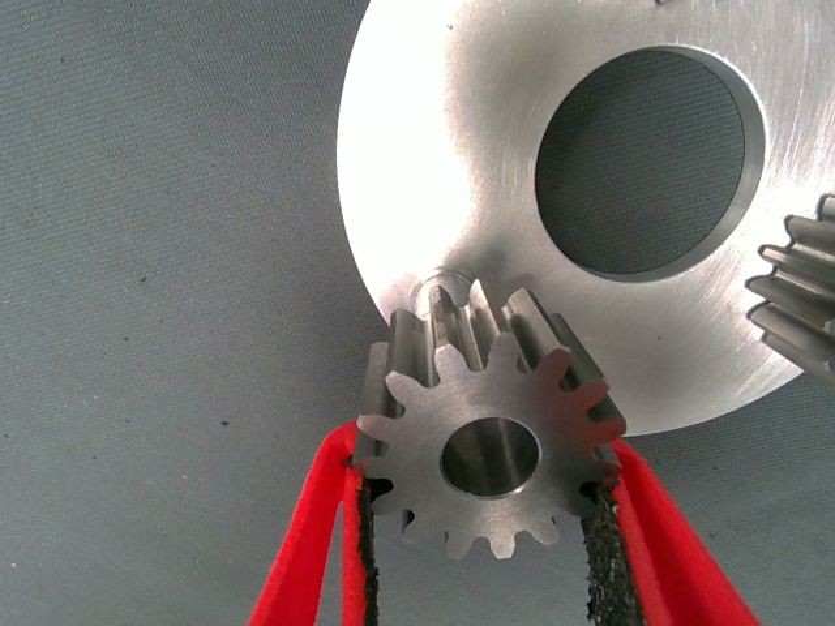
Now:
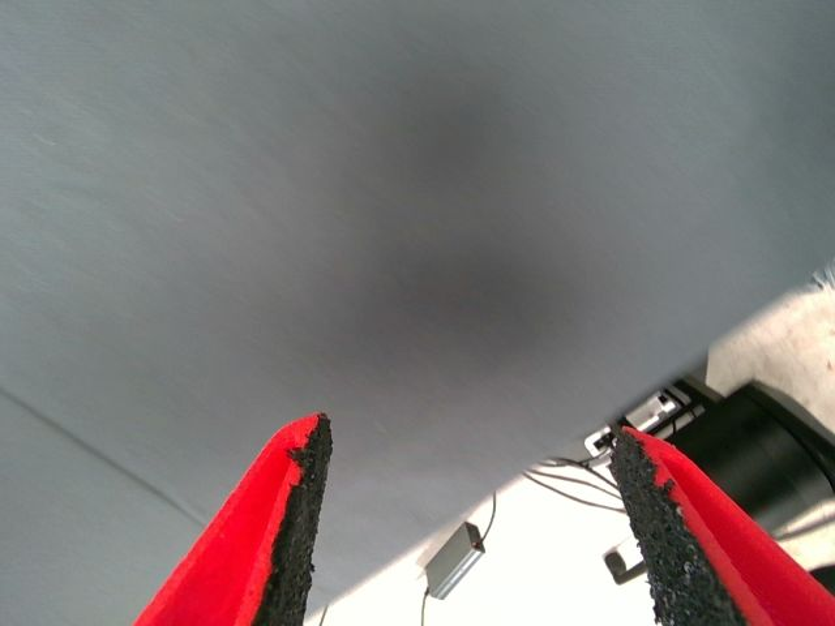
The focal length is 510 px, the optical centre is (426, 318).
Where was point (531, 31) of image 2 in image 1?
[772, 487]
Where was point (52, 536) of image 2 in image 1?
out of view
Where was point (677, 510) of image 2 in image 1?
on the gripper
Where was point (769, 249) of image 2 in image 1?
out of view
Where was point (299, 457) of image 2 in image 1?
on the gripper
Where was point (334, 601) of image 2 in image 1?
out of view
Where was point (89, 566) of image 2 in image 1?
out of view
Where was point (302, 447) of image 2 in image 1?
on the gripper
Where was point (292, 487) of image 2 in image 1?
on the gripper
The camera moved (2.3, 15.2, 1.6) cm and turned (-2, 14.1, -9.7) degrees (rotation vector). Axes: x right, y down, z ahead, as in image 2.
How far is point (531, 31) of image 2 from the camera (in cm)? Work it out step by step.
Match in image 1: (772, 487)
Lens distortion: small
Corrected for the turn = (772, 487) rotated by (2, -14.1, 9.7) degrees = (584, 489)
Disparity in y = 489 − 31 = 458 px
Pixels from centre = 489 − 318 = 171 px
Depth = (focal length × move down − pixels from centre × move ahead) / disparity = (510 × 15.2 − 171 × 1.6) / 458 = (7752 − 273.6) / 458 = 7478.4 / 458 = 16.3 cm
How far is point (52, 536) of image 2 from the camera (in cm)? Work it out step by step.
Match in image 1: out of view, so can't triangulate
Estimated depth ≈ 20.6 cm
